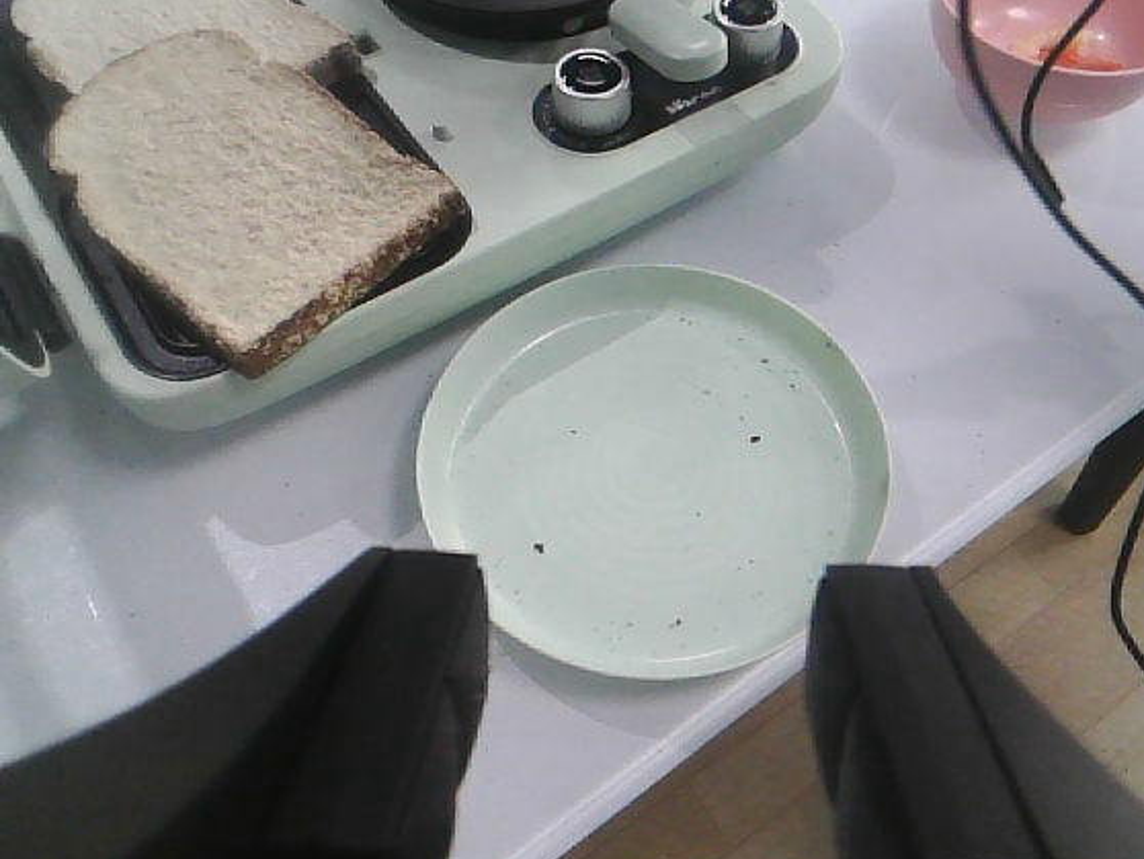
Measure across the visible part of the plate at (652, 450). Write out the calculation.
Actual size ≈ 17.9 cm
Opposite edges: (524, 297), (787, 641)
Apparent size = √((787 − 524)² + (641 − 297)²) = 433 px
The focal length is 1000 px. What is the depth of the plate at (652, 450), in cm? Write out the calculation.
Distance from the camera = focal length × actual size / apparent size = 1000 × 17.9 / 433 = 41.3 cm
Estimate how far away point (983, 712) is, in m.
0.087
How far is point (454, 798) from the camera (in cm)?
10.1
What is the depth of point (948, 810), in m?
0.076
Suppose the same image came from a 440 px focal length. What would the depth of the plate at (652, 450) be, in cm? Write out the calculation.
Distance from the camera = focal length × actual size / apparent size = 440 × 17.9 / 433 = 18.2 cm
